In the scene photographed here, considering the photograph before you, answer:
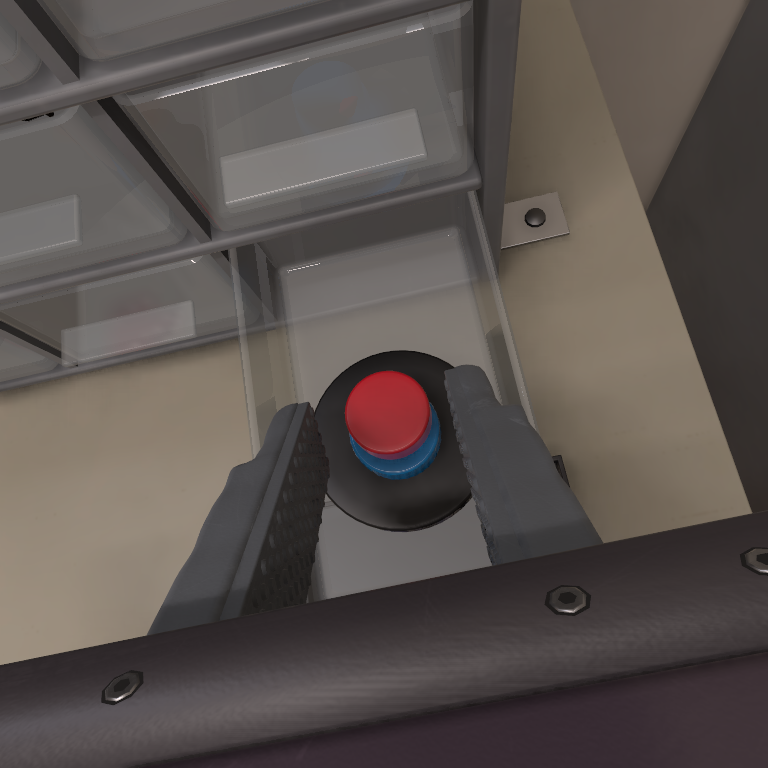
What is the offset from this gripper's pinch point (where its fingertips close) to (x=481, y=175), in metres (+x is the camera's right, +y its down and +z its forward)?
(0.032, -0.080, 0.016)

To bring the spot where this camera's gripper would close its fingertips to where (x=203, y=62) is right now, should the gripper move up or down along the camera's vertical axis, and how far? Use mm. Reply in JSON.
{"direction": "up", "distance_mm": 83}

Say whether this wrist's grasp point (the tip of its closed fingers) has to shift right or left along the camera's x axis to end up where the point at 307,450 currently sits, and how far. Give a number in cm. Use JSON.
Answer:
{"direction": "left", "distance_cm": 2.1}

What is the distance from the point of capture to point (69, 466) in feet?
0.911

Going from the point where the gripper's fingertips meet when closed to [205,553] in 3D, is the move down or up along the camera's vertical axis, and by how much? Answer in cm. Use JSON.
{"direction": "down", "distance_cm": 2.0}

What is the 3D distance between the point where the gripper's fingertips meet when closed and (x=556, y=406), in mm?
99

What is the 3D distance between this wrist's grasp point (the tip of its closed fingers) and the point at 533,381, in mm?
97

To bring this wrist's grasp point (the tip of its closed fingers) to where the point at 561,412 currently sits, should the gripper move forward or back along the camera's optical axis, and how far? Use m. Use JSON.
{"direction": "forward", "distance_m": 0.068}

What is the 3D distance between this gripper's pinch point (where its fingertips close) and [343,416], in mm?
44

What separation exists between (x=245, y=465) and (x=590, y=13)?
1.309 feet

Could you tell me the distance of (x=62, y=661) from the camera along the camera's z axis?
76mm

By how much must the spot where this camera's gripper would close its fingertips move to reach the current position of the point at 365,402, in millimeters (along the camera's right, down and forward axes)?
(-7, -5, 15)

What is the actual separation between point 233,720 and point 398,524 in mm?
154

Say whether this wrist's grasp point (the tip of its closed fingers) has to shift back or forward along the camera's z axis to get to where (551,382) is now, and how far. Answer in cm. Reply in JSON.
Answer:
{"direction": "forward", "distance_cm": 7.2}

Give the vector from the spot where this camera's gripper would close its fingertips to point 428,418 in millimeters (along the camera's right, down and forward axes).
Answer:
(14, 0, 11)

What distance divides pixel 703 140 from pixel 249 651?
56.6 centimetres

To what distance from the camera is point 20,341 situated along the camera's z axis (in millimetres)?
251

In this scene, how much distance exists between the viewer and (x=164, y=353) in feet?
0.929

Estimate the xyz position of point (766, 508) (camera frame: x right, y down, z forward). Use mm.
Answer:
(333, 108, 532)

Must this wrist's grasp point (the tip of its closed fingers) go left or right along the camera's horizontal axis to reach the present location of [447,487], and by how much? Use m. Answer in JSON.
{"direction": "right", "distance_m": 0.022}
